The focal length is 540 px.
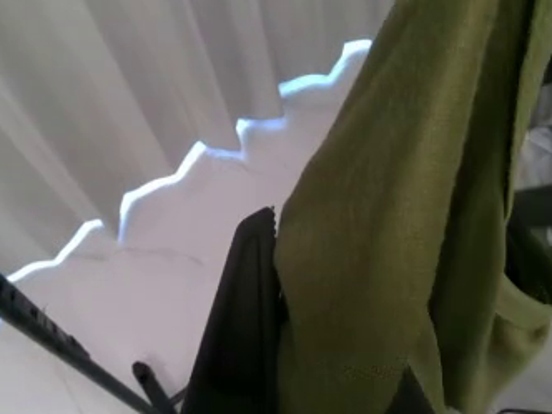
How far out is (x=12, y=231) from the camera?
4.351 ft

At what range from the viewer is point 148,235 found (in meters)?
1.454

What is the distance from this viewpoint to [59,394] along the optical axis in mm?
1217

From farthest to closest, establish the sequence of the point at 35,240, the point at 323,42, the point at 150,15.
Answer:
the point at 323,42 > the point at 35,240 > the point at 150,15

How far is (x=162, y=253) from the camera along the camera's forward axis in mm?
1413

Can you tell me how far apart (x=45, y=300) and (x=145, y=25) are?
0.740 meters

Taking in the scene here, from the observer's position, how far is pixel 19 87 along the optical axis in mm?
1105

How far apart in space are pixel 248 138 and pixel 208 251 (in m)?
0.386

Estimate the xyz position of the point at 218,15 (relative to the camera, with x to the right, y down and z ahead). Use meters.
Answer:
(-0.139, -0.454, 1.308)

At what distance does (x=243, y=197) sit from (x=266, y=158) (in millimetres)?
140

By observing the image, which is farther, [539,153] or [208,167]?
[208,167]

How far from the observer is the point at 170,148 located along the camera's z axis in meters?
1.490

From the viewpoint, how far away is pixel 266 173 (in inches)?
59.78

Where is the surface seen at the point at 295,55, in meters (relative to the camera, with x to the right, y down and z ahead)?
(0.050, -0.430, 1.583)

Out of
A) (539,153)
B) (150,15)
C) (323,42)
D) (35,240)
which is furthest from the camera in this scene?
(323,42)

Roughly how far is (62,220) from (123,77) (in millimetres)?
429

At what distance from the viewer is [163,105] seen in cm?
138.8

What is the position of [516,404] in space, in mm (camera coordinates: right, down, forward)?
(469, 389, 1070)

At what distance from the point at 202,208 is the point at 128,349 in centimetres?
42.9

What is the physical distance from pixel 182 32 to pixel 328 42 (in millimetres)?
523

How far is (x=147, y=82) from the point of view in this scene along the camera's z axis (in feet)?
4.299

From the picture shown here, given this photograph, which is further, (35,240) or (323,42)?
(323,42)
